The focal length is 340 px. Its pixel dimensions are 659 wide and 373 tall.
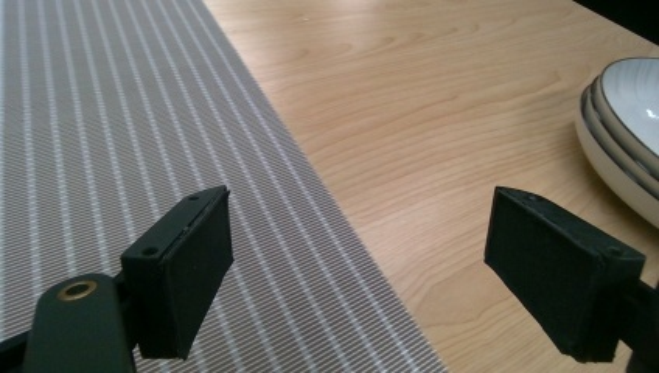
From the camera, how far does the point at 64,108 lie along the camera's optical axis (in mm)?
207

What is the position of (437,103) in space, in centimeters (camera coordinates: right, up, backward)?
(8.5, 6.6, -26.6)

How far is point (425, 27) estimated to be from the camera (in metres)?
0.348

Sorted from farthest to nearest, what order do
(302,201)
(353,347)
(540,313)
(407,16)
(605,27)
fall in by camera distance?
(605,27) → (407,16) → (302,201) → (353,347) → (540,313)

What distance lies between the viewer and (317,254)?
6.68 inches

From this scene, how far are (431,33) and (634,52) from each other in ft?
0.820

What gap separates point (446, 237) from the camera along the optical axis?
0.188 m

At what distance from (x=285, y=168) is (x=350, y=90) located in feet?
0.316

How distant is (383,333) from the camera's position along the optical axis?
0.490 feet

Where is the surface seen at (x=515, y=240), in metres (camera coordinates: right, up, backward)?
(0.048, -0.014, -0.086)

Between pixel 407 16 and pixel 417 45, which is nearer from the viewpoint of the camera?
pixel 417 45

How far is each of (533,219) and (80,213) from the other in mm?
192

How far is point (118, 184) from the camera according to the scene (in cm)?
17.9

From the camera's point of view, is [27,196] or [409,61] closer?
[27,196]

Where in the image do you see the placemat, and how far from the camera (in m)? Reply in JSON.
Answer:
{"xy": [117, 117], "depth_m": 0.208}

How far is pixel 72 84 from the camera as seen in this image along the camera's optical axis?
0.221 metres

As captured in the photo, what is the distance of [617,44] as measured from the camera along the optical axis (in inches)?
15.46

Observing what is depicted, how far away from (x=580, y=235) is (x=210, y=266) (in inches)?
3.29
